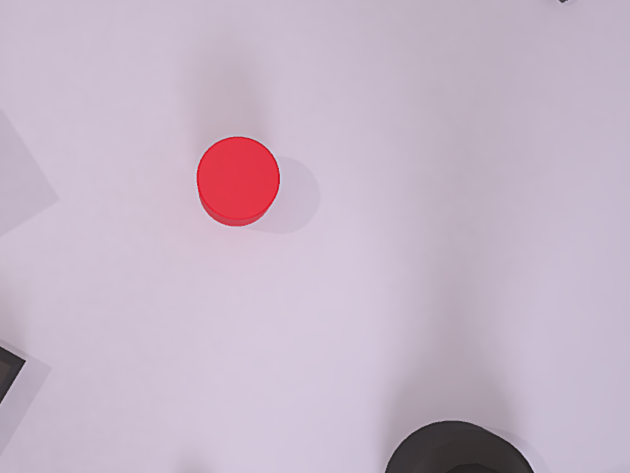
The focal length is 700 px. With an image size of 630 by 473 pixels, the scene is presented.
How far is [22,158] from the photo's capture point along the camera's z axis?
399mm

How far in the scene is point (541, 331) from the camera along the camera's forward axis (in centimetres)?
43.7

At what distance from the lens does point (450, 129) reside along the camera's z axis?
438 millimetres

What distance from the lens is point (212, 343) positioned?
1.337ft

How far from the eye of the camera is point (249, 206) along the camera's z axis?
1.223 ft

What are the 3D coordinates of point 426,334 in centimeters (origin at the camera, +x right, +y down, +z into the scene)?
(6.8, 5.9, 42.6)

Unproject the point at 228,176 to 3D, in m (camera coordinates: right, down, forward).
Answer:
(-0.047, -0.032, 0.372)

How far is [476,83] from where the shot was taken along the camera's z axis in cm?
44.2

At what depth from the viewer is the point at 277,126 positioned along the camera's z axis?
16.63 inches

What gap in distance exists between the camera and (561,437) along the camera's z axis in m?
0.43

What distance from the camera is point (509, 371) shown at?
0.43 m

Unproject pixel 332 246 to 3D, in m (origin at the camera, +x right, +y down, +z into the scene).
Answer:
(0.010, 0.006, 0.422)
